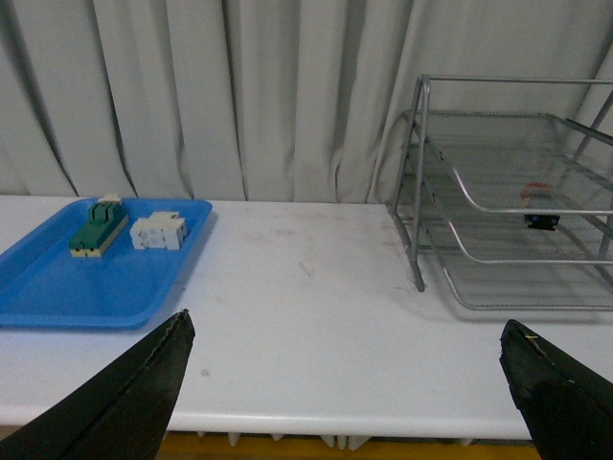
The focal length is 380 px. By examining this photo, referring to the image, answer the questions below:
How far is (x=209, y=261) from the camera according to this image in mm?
587

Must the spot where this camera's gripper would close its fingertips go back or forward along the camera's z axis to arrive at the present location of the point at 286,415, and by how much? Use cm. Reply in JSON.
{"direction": "forward", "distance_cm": 26.4}

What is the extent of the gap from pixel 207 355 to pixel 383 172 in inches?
18.16

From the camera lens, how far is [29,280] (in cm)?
53.7

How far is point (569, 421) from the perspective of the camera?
7.6 centimetres

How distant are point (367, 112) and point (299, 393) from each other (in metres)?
0.46

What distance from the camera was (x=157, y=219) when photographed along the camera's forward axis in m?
0.62

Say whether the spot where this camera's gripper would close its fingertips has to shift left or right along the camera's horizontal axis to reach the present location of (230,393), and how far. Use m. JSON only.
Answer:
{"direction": "left", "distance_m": 0.086}

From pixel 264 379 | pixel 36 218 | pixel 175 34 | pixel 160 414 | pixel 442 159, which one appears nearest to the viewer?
pixel 160 414

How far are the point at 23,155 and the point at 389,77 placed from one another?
2.229 feet

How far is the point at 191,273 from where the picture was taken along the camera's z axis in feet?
1.83

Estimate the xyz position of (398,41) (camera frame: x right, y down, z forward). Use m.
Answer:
(0.145, -0.303, 0.592)

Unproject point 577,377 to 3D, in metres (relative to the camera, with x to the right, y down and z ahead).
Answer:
(0.054, 0.028, 0.076)

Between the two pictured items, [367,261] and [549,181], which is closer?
[367,261]

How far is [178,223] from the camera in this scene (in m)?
0.61

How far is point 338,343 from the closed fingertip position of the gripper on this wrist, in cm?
36.2

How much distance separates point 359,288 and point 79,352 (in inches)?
13.89

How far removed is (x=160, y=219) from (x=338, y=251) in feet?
0.96

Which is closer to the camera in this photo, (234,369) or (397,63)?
(234,369)

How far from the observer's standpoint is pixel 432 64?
0.61 meters

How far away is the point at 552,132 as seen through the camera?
2.176 ft

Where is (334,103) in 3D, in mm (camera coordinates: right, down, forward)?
(48, -220, 638)

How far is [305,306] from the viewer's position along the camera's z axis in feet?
1.65

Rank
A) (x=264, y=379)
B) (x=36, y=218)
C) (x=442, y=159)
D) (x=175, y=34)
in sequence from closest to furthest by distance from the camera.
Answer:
1. (x=264, y=379)
2. (x=442, y=159)
3. (x=175, y=34)
4. (x=36, y=218)

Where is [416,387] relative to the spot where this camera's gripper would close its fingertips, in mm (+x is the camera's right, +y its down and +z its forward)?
(106, 136, 294)

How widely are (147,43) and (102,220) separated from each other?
0.955 ft

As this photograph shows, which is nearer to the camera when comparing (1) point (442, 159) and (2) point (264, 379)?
(2) point (264, 379)
